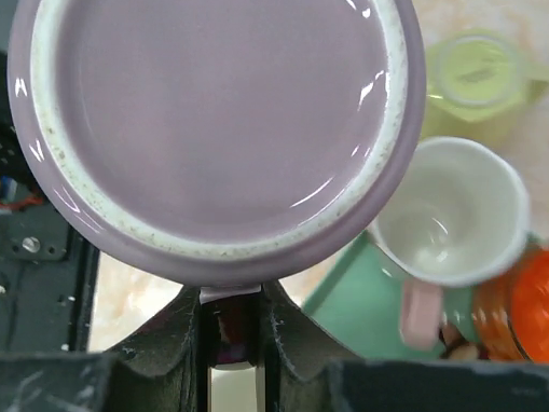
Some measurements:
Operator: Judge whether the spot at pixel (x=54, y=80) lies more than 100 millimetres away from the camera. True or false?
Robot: False.
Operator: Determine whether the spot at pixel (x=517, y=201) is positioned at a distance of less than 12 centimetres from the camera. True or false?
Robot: False.
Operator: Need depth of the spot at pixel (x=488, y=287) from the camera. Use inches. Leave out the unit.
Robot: 11.3
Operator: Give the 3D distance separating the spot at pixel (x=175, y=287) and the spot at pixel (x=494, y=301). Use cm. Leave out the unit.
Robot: 24.8
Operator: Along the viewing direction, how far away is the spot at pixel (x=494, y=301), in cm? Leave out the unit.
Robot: 26.8
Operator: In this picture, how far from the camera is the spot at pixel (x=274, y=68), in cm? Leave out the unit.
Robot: 7.9
